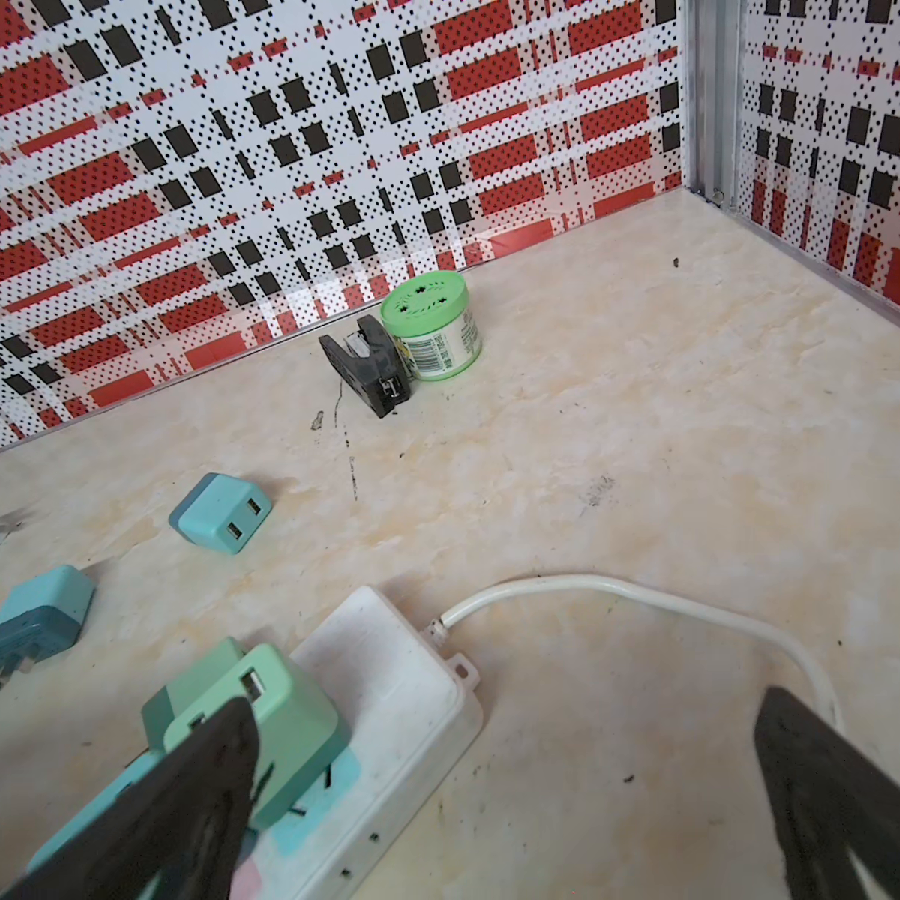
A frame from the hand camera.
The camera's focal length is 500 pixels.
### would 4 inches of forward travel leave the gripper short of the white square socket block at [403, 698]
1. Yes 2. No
2. No

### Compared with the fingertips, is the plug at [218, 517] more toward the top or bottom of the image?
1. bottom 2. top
2. top

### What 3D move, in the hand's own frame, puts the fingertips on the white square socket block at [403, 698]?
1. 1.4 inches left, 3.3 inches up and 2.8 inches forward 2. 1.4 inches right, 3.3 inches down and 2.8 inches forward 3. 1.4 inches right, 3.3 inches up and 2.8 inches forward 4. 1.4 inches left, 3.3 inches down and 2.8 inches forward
4. 1.4 inches left, 3.3 inches down and 2.8 inches forward

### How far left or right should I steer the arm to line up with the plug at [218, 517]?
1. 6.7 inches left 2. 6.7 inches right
1. 6.7 inches left

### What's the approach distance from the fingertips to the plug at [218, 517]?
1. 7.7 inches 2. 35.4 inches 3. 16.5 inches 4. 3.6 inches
1. 7.7 inches

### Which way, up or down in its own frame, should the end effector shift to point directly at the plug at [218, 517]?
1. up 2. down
2. down

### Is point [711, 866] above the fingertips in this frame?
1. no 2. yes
1. no

